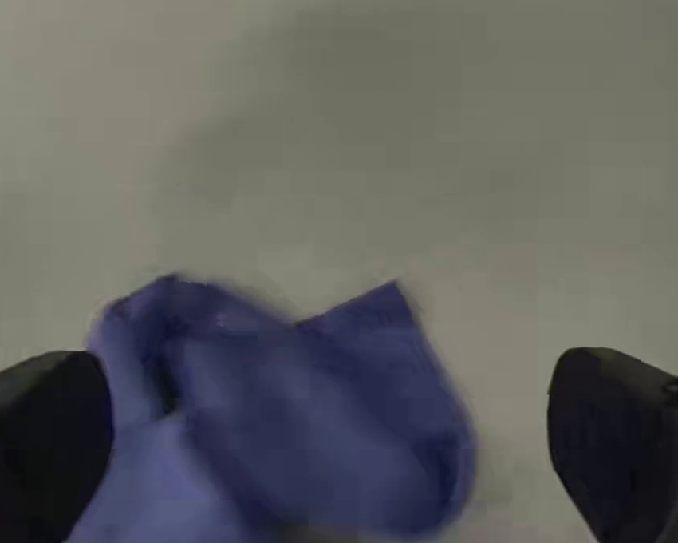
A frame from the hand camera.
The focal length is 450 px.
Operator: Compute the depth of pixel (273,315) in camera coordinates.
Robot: 6.9in
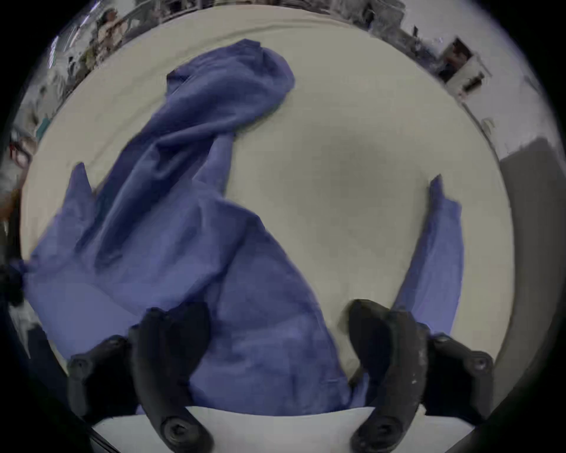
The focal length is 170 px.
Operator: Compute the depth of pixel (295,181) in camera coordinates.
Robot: 4.6in
